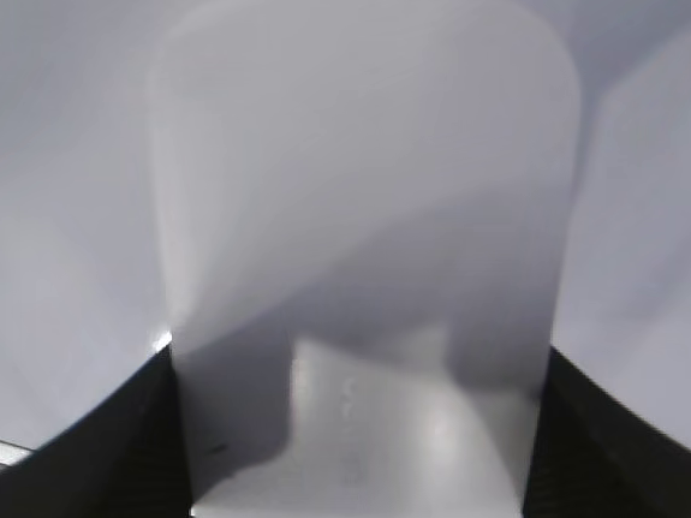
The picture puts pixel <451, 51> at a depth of 82 millimetres.
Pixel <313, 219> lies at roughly 89 millimetres from the camera.
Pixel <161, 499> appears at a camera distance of 92 millimetres.
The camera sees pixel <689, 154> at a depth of 177 millimetres.
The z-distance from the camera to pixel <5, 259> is 199 millimetres.
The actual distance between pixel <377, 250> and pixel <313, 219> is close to 11 millimetres.
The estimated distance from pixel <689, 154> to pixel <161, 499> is 171 millimetres.
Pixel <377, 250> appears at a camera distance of 91 millimetres.
